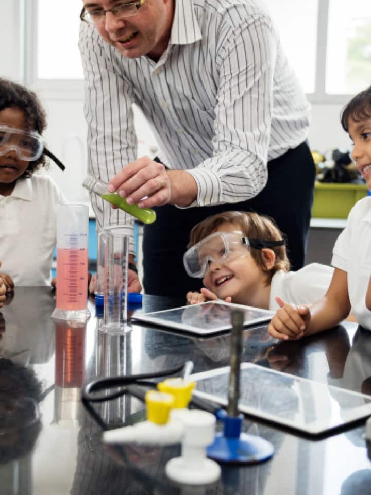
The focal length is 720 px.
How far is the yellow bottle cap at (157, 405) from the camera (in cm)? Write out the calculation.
Endpoints: (158, 390), (158, 425)
Real size: about 3.2 cm
Size in the image = 425 - 390 = 35 px
Distance from the camera = focal length * real size / size in the image = 720 * 3.2 / 35 = 65.8 cm
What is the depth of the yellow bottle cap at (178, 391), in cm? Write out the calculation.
Endpoints: (156, 387), (194, 387)
Real size: about 3.8 cm
Size in the image = 194 - 156 = 38 px
Distance from the camera = focal length * real size / size in the image = 720 * 3.8 / 38 = 72.0 cm
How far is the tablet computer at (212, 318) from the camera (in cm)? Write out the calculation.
Endpoints: (133, 321), (274, 312)
Real size: about 27.6 cm
Size in the image = sqrt((274 - 133)^2 + (321 - 312)^2) = 141 px
Distance from the camera = focal length * real size / size in the image = 720 * 27.6 / 141 = 140.9 cm
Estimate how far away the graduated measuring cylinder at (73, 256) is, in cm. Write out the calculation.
Endpoints: (76, 203), (71, 321)
Real size: about 22.6 cm
Size in the image = sqrt((76 - 71)^2 + (321 - 203)^2) = 118 px
Distance from the camera = focal length * real size / size in the image = 720 * 22.6 / 118 = 137.9 cm
